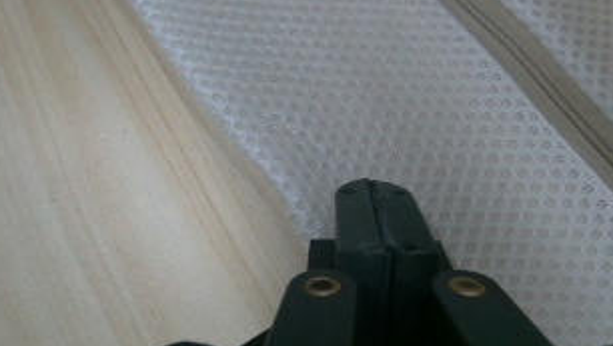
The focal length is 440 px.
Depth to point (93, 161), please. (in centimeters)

12.1 cm.

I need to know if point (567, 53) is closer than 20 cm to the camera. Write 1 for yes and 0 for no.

1

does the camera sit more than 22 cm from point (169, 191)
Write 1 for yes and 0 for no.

0

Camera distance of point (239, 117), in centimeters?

12.0 cm.

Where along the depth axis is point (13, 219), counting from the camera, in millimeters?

117 mm.

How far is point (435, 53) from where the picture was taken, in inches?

5.0 in.

